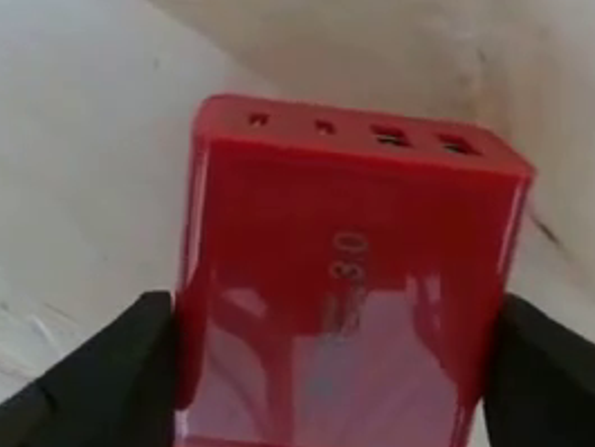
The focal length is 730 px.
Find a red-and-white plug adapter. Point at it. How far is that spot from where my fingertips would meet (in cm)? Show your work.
Where the fingertips would meet: pixel (333, 327), depth ≈ 10.9 cm
Red-and-white plug adapter: pixel (353, 223), depth ≈ 9.1 cm
Ahead = object depth - fingertip depth = 9.1 - 10.9 = -1.8 cm
Right of the fingertips ≈ 0.1 cm
Down from the fingertips ≈ -1.6 cm
Distance = √(ahead² + right² + down²) = √((-1.8)² + 0.1² + (-1.6)²) = 2.4 cm
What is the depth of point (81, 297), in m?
0.122
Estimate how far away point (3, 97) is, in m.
0.111
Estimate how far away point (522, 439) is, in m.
0.087
